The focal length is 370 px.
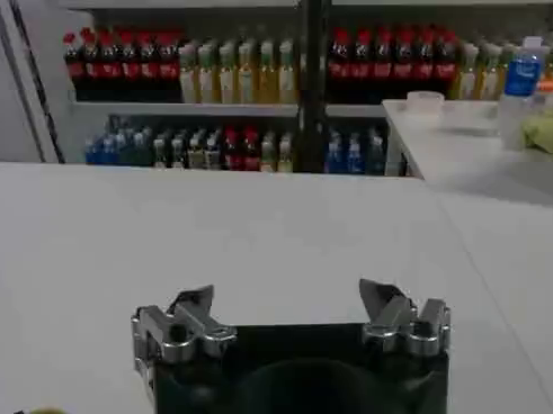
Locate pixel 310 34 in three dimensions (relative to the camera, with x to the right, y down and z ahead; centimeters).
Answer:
(10.3, -52.7, 114.6)

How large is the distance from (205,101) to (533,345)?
49.81 inches

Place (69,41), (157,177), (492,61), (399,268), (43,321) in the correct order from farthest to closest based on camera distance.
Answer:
(69,41)
(492,61)
(157,177)
(399,268)
(43,321)

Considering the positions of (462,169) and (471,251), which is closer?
(471,251)

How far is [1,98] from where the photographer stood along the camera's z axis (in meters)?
2.090

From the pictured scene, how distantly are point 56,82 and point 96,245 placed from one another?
76.56 inches

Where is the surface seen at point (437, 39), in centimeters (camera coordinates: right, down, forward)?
(54.2, -56.2, 125.4)

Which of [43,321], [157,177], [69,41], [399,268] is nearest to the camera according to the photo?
[43,321]

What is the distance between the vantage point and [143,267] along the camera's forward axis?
17.12 inches

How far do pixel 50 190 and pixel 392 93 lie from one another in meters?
1.119

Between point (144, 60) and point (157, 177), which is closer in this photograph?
point (157, 177)

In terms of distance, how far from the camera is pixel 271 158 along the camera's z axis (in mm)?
1445

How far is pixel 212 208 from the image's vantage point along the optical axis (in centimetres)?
55.6

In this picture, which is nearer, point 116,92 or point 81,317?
point 81,317

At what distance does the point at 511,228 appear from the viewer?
50.2 cm

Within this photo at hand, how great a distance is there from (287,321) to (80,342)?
0.193 meters

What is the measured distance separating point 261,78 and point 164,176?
79.7cm

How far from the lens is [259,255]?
17.85 inches

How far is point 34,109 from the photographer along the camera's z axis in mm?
2098

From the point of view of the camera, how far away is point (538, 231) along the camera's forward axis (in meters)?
0.499

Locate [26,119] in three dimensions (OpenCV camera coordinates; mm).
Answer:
(-1432, -499, 2136)

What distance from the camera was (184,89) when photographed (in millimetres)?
1363

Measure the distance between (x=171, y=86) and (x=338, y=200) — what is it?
1.050m
